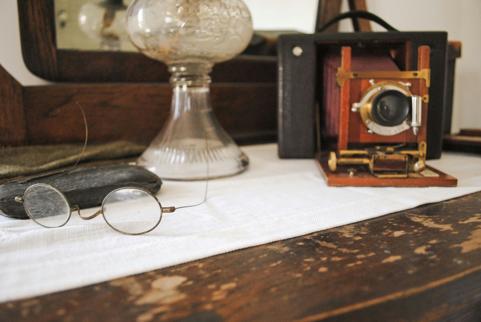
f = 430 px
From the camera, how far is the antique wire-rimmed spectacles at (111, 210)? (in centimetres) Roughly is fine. 32
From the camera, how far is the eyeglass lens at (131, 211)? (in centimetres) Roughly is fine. 32
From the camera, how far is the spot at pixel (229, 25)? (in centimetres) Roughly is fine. 39
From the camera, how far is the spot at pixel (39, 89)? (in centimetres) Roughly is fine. 47
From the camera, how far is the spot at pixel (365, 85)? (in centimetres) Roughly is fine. 40
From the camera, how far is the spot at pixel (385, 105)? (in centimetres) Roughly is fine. 38
